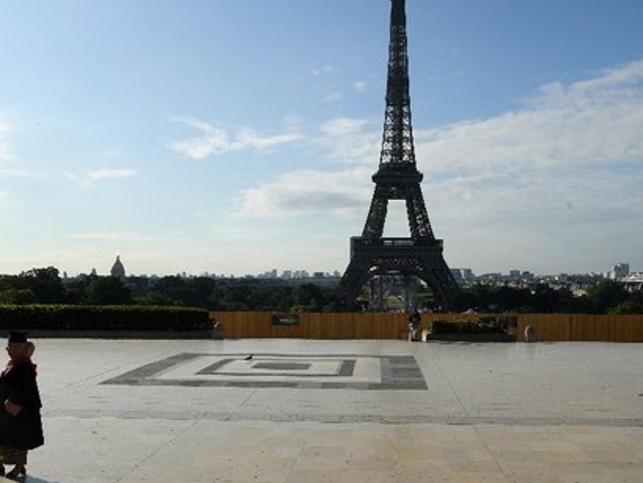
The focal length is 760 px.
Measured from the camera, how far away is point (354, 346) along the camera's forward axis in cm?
2543

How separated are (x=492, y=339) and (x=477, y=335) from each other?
619 mm

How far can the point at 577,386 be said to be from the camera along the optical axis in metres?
15.7

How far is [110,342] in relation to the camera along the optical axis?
86.8 ft

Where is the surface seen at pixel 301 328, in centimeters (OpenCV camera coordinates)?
(-82, 353, 3099)

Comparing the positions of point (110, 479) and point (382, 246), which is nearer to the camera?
point (110, 479)

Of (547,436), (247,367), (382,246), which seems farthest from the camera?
(382,246)

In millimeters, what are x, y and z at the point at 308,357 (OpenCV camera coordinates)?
(-351, 3302, 21568)

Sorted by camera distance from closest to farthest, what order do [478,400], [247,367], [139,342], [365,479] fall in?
1. [365,479]
2. [478,400]
3. [247,367]
4. [139,342]

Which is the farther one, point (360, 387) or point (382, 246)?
point (382, 246)

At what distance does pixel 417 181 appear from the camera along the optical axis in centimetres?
7433

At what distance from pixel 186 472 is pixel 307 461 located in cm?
143

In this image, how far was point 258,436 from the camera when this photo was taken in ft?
34.0

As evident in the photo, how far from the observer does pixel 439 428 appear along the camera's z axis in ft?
36.3

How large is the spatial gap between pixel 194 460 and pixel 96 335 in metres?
20.5

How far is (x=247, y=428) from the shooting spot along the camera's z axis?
10920 mm

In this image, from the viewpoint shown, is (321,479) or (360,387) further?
(360,387)

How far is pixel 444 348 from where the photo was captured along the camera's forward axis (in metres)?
24.6

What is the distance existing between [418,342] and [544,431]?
16.3m

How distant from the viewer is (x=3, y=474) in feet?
27.4

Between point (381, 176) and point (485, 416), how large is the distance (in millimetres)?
62883

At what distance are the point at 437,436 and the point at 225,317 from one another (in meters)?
21.3

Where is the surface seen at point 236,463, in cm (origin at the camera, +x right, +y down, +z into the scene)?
(-99, 258, 889)
